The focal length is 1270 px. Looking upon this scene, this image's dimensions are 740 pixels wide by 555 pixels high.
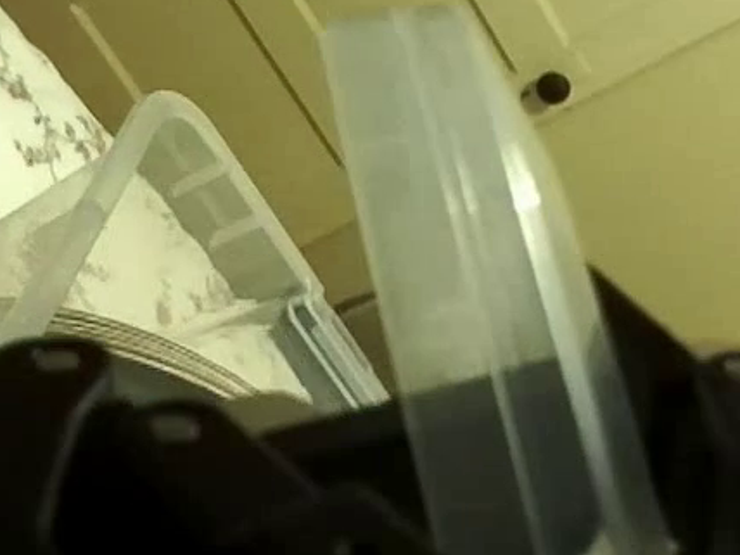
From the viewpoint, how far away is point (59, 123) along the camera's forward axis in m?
0.893

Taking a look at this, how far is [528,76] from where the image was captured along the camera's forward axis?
2.111 metres

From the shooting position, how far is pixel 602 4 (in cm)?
203.3

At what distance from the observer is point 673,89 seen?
208.3 centimetres

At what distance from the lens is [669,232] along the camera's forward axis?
219.1 cm
